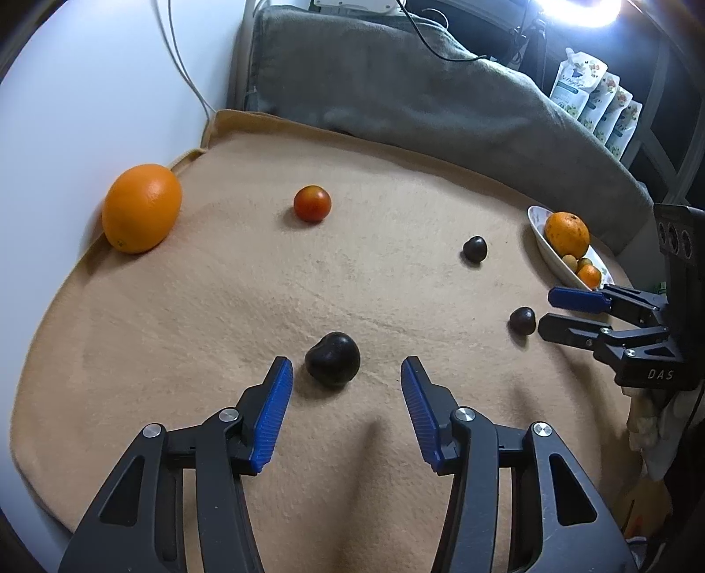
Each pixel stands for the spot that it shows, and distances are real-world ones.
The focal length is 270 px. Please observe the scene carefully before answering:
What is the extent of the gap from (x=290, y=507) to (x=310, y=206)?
0.199 meters

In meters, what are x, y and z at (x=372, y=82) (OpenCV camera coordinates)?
(0.032, -0.267, 0.266)

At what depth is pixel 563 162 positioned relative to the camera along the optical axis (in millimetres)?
293

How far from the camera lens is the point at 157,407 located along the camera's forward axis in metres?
0.103

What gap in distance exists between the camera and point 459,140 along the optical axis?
29.8 centimetres

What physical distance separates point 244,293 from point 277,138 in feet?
0.807

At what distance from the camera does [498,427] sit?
0.067 meters

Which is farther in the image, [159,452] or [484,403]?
[484,403]

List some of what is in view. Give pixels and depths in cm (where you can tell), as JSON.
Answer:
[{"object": "tan blanket", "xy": [220, 309], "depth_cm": 14.8}, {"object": "white wall", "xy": [88, 88]}, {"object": "small red tomato", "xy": [312, 203], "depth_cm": 20.5}, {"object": "grey cushion", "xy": [419, 88], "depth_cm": 26.0}]

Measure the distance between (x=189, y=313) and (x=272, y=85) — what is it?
32.1 cm

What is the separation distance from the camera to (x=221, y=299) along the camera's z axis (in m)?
0.153

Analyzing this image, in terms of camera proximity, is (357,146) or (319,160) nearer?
(319,160)

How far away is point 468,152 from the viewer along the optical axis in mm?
311

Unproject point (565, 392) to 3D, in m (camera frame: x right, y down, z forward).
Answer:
(0.178, 0.081, 0.156)

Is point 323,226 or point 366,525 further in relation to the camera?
point 323,226

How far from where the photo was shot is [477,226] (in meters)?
0.277

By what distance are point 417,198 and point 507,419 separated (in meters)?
0.237

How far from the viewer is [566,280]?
9.39 inches
